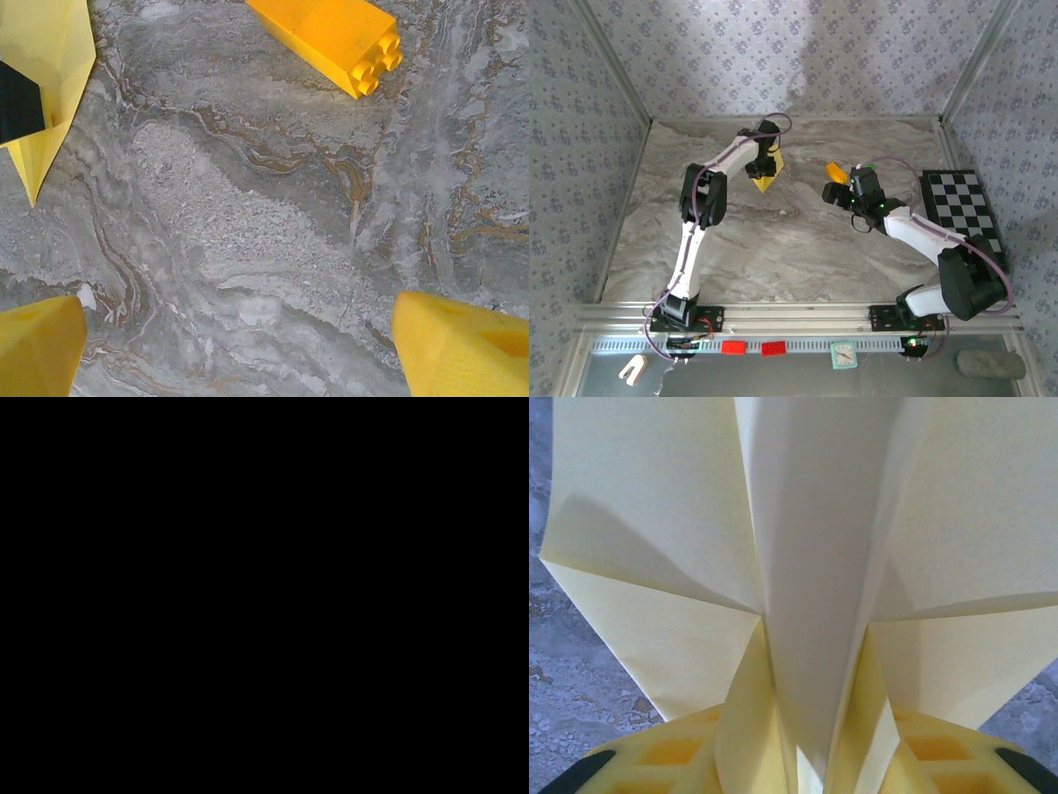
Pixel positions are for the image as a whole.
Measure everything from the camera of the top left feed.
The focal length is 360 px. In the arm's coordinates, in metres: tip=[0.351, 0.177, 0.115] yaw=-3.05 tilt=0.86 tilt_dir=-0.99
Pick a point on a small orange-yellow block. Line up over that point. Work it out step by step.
Small orange-yellow block: pixel (326, 22)
Going straight down, the gripper lands at: (335, 296)
Offset right in the picture: about 0.018 m (measured in the arm's xy plane; from this camera angle, the point appears left of the landing spot)
Offset up in the picture: about 0.126 m
Picture right, in the arm's axes = (cos(yaw), sin(yaw)) = (cos(-3.05), sin(-3.05)) = (-0.996, -0.091)
Picture up, in the arm's axes = (-sin(yaw), cos(yaw)) = (0.091, -0.996)
Move = offset right * picture right + offset up * picture up = 0.018 * (-0.996, -0.091) + 0.126 * (0.091, -0.996) = (-0.006, -0.127) m
Target = tip + move = (0.351, 0.177) + (-0.006, -0.127) = (0.345, 0.050) m
Length of the move = sqrt((-0.006)^2 + (-0.127)^2) = 0.127 m
Lined up to begin with (within 0.02 m)? 0.127 >= 0.02, so no
